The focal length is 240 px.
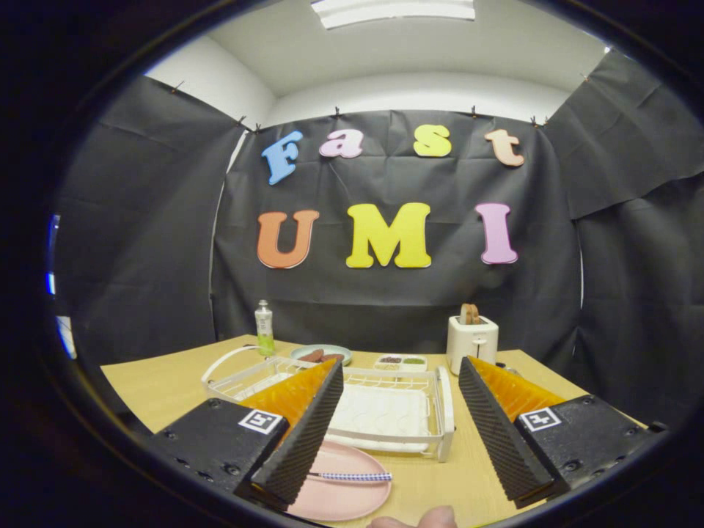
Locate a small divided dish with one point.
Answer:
(401, 361)

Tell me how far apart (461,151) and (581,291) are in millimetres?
927

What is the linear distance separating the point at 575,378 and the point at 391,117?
1713 millimetres

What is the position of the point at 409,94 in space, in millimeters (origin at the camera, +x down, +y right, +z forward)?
(-1186, 262, 1027)

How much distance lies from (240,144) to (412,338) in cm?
154.6

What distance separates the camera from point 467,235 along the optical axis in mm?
849

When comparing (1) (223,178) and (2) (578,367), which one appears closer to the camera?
(2) (578,367)

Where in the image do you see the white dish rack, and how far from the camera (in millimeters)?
(395,413), 346 millimeters

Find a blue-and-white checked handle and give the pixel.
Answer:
[351,477]

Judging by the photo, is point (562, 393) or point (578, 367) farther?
point (578, 367)

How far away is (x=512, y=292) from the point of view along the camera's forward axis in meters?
0.776

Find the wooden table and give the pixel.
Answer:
[160, 389]

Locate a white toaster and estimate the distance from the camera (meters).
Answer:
(472, 341), 0.503 meters

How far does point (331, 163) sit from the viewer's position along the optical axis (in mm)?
1021

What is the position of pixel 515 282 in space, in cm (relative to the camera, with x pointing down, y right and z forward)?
(8.4, 64.7, 77.7)

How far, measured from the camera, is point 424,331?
0.845m

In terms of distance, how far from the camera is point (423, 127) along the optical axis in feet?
3.083

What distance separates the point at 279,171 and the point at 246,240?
420 millimetres

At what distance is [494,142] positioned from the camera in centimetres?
84.4

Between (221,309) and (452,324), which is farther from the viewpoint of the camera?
(221,309)

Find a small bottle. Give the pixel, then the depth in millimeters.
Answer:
[264, 328], 730 millimeters

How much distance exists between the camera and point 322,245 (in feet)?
3.242

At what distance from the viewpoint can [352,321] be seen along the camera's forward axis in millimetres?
919
